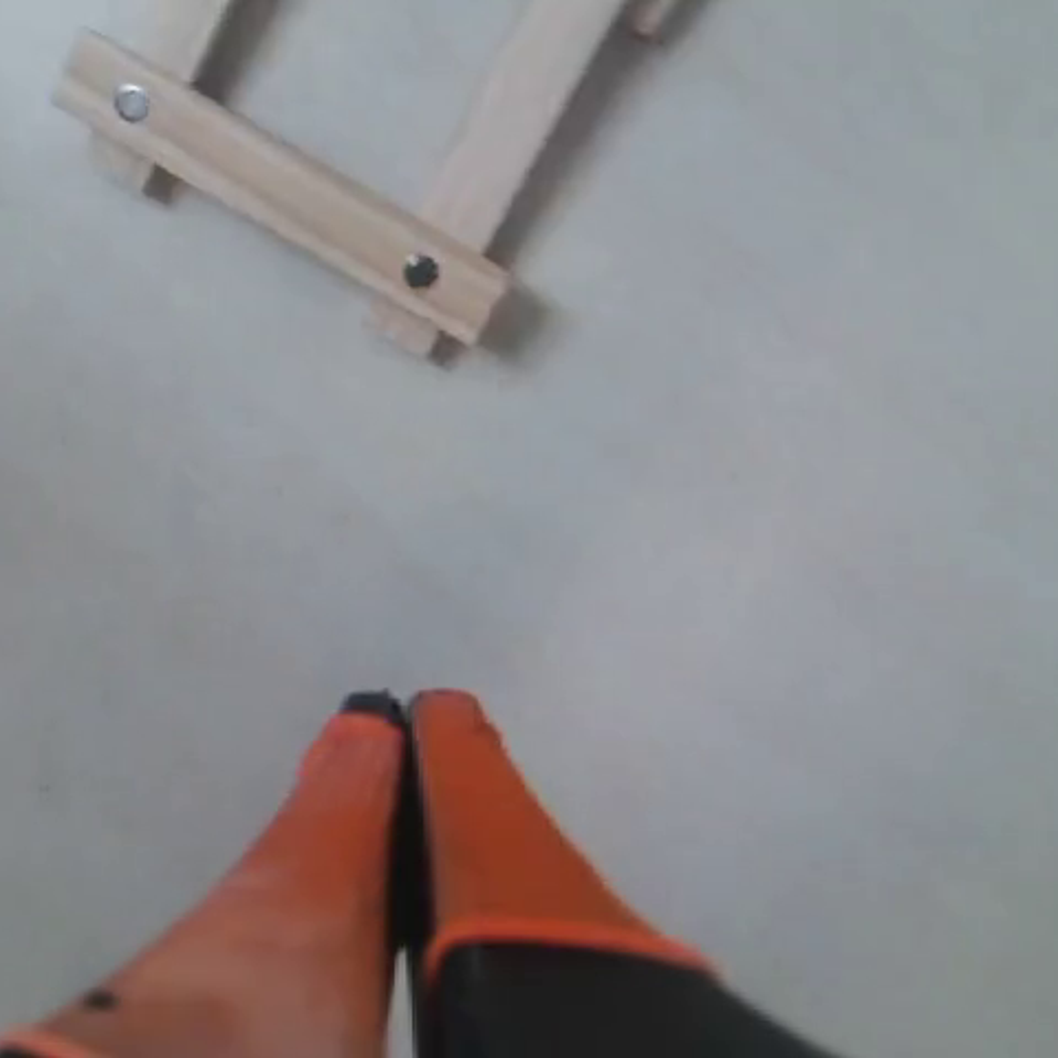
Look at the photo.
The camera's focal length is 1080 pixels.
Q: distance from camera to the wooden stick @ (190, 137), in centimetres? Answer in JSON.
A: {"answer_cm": 25.4}
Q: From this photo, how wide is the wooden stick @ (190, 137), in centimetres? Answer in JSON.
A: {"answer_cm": 1.8}
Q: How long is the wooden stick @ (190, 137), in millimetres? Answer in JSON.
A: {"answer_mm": 114}
